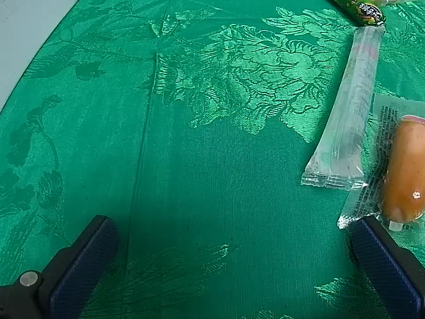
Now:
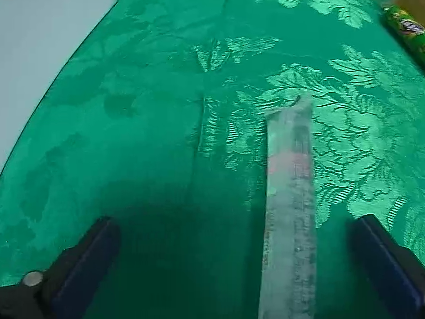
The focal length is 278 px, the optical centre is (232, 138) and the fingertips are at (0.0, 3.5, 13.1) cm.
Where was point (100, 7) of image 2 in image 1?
[67, 1]
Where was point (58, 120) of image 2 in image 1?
[36, 89]
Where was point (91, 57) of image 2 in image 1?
[62, 40]
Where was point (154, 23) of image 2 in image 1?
[115, 8]
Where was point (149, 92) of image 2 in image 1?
[112, 58]
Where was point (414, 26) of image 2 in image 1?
out of view
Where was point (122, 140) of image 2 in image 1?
[90, 93]
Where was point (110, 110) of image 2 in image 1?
[80, 74]
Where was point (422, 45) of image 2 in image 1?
out of view
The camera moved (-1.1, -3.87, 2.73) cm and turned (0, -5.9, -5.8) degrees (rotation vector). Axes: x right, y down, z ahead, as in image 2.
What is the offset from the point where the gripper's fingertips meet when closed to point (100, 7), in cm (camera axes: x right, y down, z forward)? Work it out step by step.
Match in image 1: (67, 1)
Lens distortion: too large to triangulate
Depth by eye ≈ 22.2 cm
Right of the camera ≈ -12.6 cm
Down from the camera ≈ -12.5 cm
From the fingertips = (right, down, depth) - fingertips = (-12.6, -12.5, 22.2) - (0.0, 3.5, 13.1) = (-12.6, -16.0, 9.1) cm
Would the fingertips close on that exact spot? no
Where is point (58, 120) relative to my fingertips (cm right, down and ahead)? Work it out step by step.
Match in image 1: (36, 89)
Lens distortion: too large to triangulate
Depth by eye ≈ 15.4 cm
Right of the camera ≈ -11.3 cm
Down from the camera ≈ -1.2 cm
From the fingertips = (right, down, depth) - fingertips = (-11.3, -1.2, 15.4) - (0.0, 3.5, 13.1) = (-11.3, -4.7, 2.3) cm
Would the fingertips close on that exact spot? no
